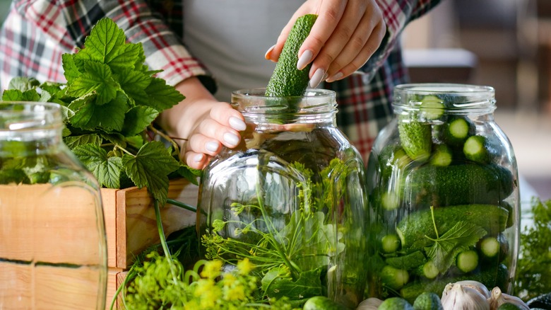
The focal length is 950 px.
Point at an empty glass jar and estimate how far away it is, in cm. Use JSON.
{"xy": [288, 199], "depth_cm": 84.4}
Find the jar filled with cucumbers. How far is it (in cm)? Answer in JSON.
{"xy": [441, 194], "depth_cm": 88.9}
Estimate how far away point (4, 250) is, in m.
0.702
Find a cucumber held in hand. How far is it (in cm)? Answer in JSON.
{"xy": [289, 61], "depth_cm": 90.2}
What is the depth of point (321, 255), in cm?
85.1
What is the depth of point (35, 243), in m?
0.709
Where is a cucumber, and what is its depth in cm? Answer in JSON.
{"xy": [446, 221], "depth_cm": 88.4}
